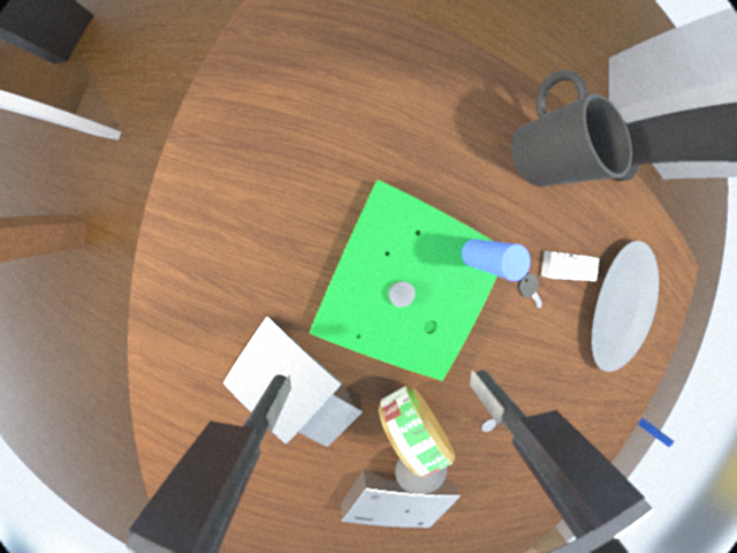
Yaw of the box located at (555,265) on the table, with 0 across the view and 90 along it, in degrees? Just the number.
4
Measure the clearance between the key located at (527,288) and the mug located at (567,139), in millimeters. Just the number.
89
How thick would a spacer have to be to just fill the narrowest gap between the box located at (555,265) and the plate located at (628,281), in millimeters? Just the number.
11
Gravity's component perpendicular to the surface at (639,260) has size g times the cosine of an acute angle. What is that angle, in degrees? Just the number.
24
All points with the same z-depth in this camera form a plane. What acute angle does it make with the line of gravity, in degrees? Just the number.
78
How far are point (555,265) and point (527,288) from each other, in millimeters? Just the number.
39
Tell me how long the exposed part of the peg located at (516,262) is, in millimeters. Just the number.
63
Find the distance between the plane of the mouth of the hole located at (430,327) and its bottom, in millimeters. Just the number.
4
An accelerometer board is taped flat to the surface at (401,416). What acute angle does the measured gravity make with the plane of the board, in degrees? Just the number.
22
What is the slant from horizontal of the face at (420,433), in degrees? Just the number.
40
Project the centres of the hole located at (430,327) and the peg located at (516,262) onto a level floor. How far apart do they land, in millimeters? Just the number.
74
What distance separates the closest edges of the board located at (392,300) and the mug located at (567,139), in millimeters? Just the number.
76
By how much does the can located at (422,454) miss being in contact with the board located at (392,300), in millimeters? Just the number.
14
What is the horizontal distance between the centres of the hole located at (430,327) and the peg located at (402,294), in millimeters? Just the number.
42
